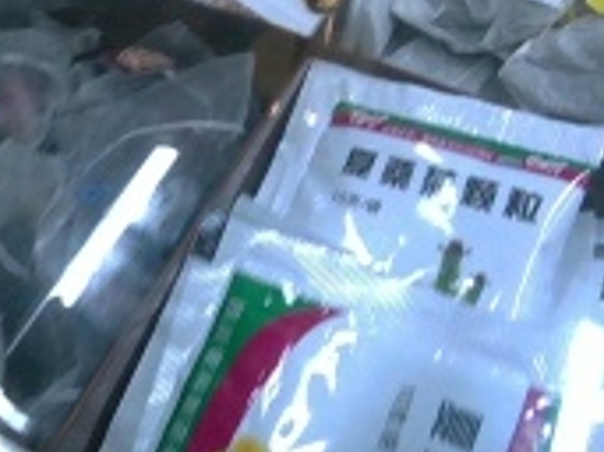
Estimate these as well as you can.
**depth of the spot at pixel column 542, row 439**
About 0.137 metres

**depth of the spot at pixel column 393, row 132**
About 0.182 metres

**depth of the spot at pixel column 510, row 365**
About 0.140 metres

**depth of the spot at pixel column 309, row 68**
About 0.192 metres

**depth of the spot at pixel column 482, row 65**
About 0.226 metres

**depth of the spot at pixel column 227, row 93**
About 0.170 metres

